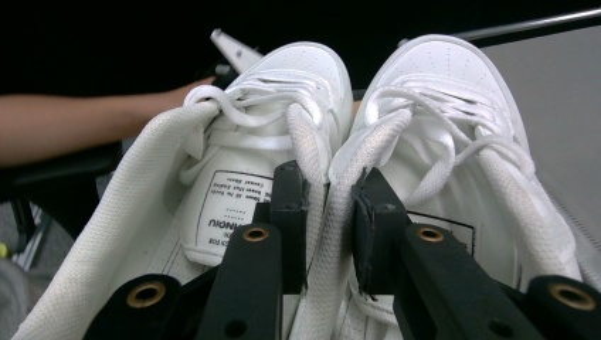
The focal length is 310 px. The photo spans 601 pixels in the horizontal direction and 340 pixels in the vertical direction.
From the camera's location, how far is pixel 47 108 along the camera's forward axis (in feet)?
1.386

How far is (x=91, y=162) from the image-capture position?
0.448 metres

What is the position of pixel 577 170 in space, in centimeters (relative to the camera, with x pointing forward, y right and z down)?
(28.5, 25.9, 0.1)

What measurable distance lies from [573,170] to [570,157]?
14 mm

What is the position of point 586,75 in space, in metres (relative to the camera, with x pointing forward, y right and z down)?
(0.326, 0.304, -0.100)

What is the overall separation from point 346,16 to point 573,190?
61.4 centimetres

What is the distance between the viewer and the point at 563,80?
1.075 feet

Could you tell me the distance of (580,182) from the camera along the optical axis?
0.916 ft

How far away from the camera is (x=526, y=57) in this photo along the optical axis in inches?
13.65

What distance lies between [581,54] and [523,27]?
0.067m

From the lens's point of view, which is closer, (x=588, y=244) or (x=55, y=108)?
(x=588, y=244)

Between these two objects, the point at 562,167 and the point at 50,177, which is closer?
the point at 562,167

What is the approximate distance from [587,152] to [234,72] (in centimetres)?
36.1

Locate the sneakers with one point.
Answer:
(340, 121)

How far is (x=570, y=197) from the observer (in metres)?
0.273

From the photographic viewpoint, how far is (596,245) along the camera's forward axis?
24.8 centimetres

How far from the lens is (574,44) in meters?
0.344

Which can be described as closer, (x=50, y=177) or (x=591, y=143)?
(x=591, y=143)
